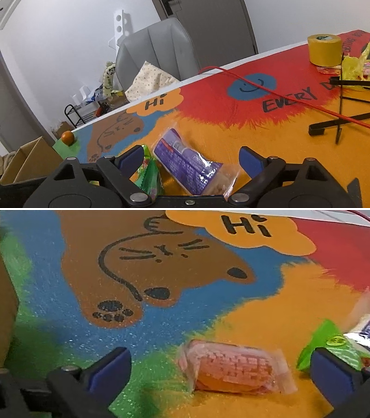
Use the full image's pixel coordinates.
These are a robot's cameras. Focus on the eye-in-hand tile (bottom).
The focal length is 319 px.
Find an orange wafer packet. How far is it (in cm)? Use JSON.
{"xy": [235, 371], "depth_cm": 17.3}
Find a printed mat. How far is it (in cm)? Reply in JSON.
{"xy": [182, 265], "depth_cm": 27.7}
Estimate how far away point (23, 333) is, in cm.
18.6
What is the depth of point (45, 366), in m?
0.171
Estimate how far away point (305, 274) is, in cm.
29.6
